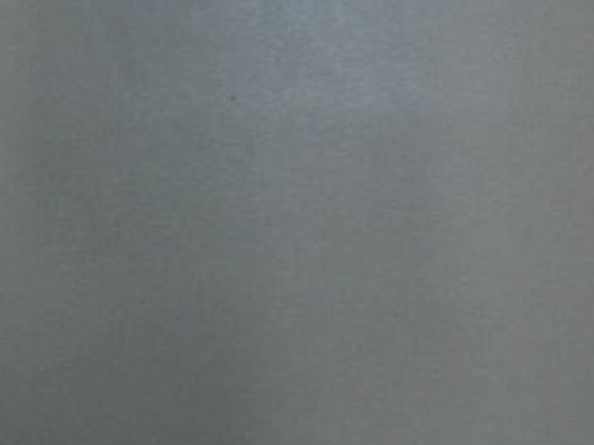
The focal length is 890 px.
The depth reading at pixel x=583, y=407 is 38 centimeters.
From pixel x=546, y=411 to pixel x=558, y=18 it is 17 centimeters.
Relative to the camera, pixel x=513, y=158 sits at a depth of 39 centimeters.
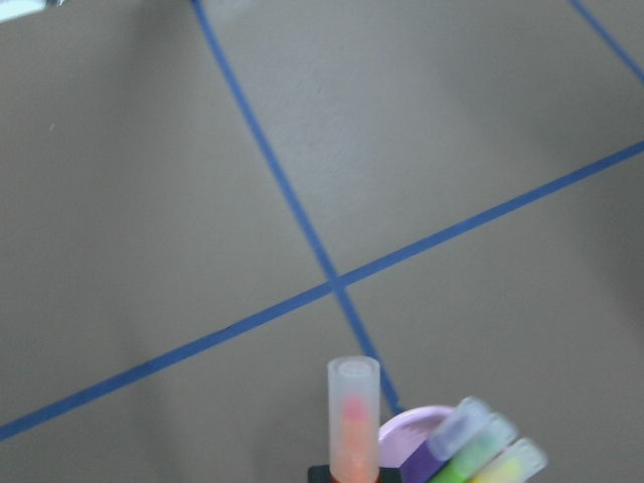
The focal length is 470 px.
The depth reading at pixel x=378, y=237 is 40 centimeters.
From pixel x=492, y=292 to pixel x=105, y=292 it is 31 centimeters.
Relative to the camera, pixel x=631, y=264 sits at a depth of 40 centimeters.
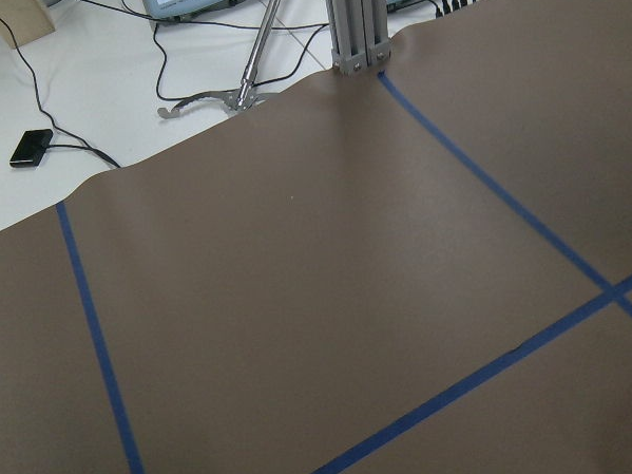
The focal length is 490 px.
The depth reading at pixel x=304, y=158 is 53 centimeters.
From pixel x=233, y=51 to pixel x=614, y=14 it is 56 centimeters.
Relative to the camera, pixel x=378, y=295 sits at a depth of 43 centimeters.
